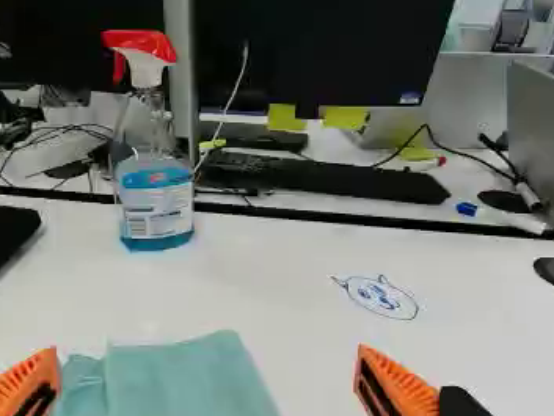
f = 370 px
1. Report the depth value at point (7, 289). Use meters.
0.401
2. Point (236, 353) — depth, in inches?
13.1
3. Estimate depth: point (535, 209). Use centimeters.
72.3
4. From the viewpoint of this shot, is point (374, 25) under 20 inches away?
no
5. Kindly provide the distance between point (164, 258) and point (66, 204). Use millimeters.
245
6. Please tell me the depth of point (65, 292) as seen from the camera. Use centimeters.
41.1
